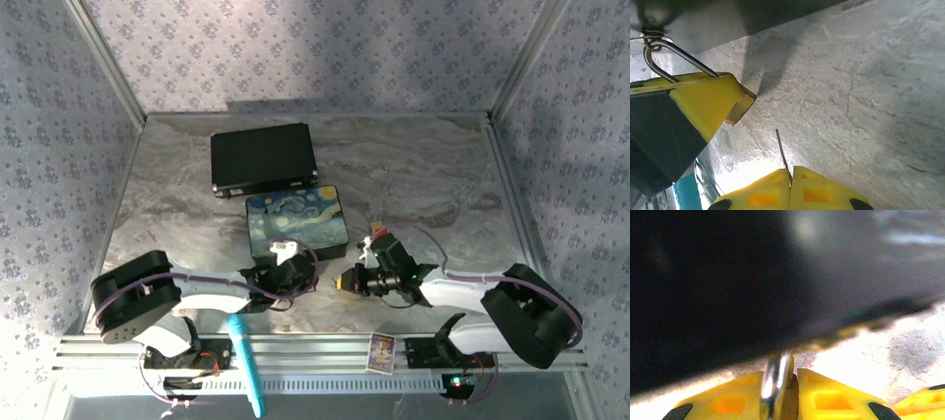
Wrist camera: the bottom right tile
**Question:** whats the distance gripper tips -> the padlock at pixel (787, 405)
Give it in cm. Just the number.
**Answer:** 1.5

